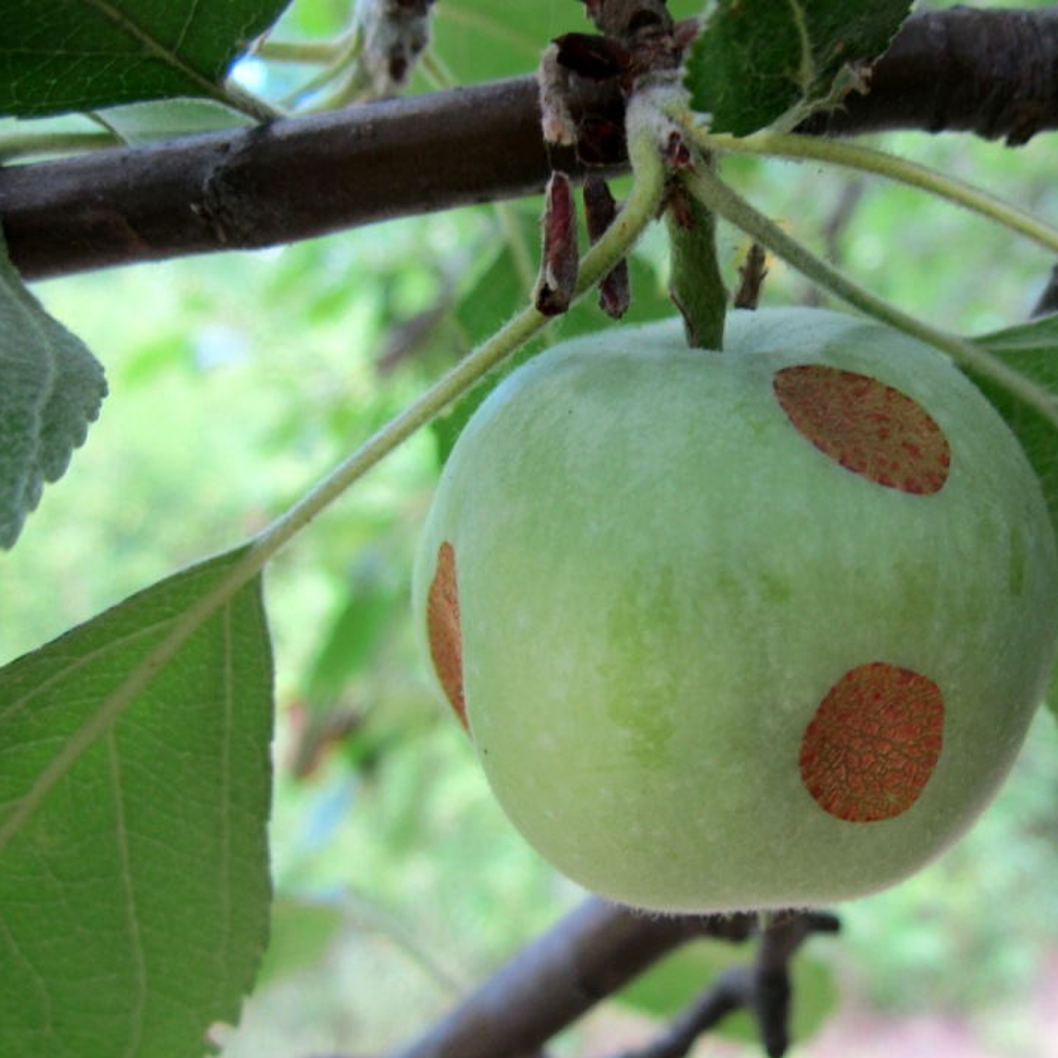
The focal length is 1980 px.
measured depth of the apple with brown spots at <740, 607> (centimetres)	14.2
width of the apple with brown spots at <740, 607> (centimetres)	4.8
